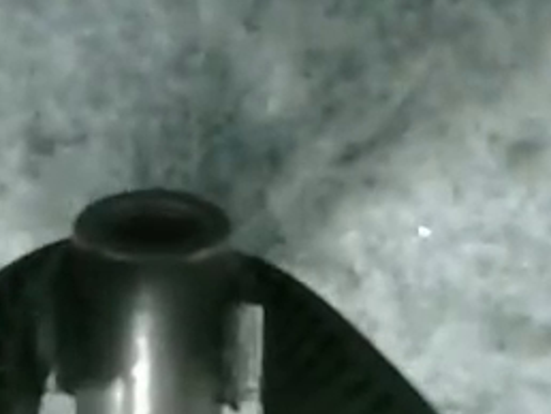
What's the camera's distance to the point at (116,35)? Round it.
Estimated at 11 centimetres.
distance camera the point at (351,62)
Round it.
The point at (351,62) sits about 12 centimetres away.
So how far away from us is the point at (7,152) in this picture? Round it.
About 12 centimetres.
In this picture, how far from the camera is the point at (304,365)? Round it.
11 centimetres or so.
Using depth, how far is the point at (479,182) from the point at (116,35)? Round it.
Straight line: 5 centimetres.
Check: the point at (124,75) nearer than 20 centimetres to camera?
yes
